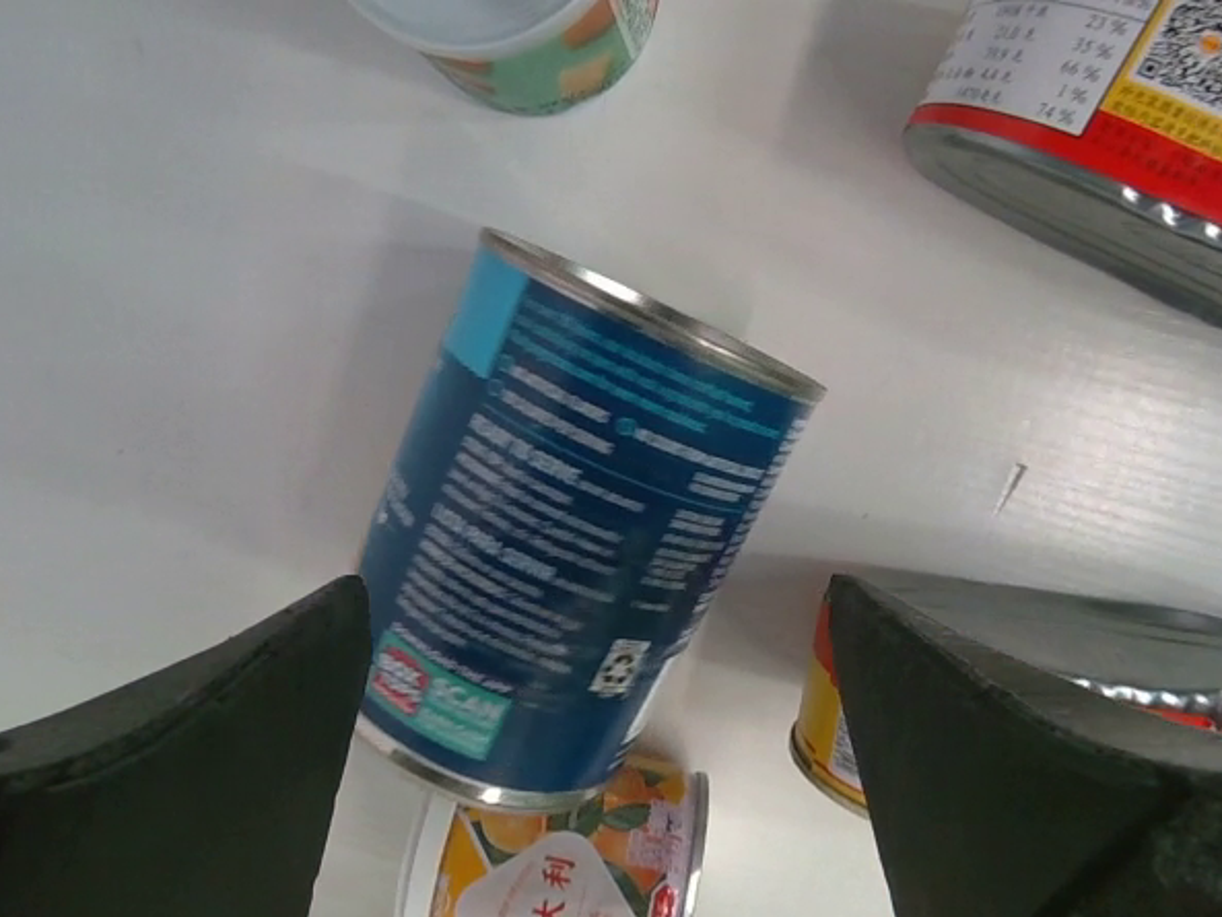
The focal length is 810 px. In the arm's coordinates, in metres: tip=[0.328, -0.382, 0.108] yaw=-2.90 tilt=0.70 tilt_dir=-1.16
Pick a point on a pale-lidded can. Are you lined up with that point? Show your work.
Pale-lidded can: at (553, 901)
Where the gripper would land, going straight down: (603, 581)
Error right in the image ≈ -0.017 m
Error up in the image ≈ -0.091 m
Image right, in the arm's axes = (cos(yaw), sin(yaw)) = (cos(-2.90), sin(-2.90)) = (-0.971, -0.239)
Image up, in the arm's axes = (-sin(yaw), cos(yaw)) = (0.239, -0.971)
Move = error right · image right + error up · image up = -0.017 · (-0.971, -0.239) + (-0.091) · (0.239, -0.971) = (-0.005, 0.092) m
New position = tip + move = (0.328, -0.382) + (-0.005, 0.092) = (0.323, -0.290) m
Distance to move = √((-0.005)² + 0.092²) = 0.092 m
Lined up (within 0.02 m)? 0.092 ≥ 0.02, so no
